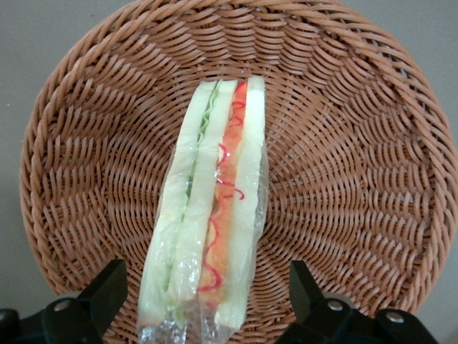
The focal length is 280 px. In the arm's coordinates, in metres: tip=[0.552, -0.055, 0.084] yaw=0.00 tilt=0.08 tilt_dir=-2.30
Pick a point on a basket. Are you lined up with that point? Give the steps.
Basket: at (357, 180)
Going straight down, the gripper lands at: (210, 264)
Gap right in the picture ≈ 0.109 m
Gap up in the picture ≈ 0.035 m
Picture right, in the arm's axes = (cos(yaw), sin(yaw)) = (cos(0.00), sin(0.00)) = (1.000, 0.000)
Picture up, in the arm's axes = (-sin(yaw), cos(yaw)) = (0.000, 1.000)
Move = gap right · picture right + gap up · picture up = 0.109 · (1.000, 0.000) + 0.035 · (0.000, 1.000) = (0.109, 0.035) m
Goal = tip + move = (0.552, -0.055) + (0.109, 0.035) = (0.661, -0.020) m
Distance to move = √(0.109² + 0.035²) = 0.114 m
Lined up (within 0.02 m)? 0.114 ≥ 0.02, so no
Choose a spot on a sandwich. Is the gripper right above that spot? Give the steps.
Sandwich: at (215, 208)
Going straight down, the gripper lands at: (210, 264)
Gap right in the picture ≈ 0.005 m
Gap up in the picture ≈ 0.041 m
Picture right, in the arm's axes = (cos(yaw), sin(yaw)) = (cos(0.00), sin(0.00)) = (1.000, 0.000)
Picture up, in the arm's axes = (-sin(yaw), cos(yaw)) = (0.000, 1.000)
Move = gap right · picture right + gap up · picture up = 0.005 · (1.000, 0.000) + 0.041 · (0.000, 1.000) = (0.005, 0.041) m
Goal = tip + move = (0.552, -0.055) + (0.005, 0.041) = (0.557, -0.014) m
Distance to move = √(0.005² + 0.041²) = 0.041 m
Lined up (within 0.02 m)? 0.041 ≥ 0.02, so no
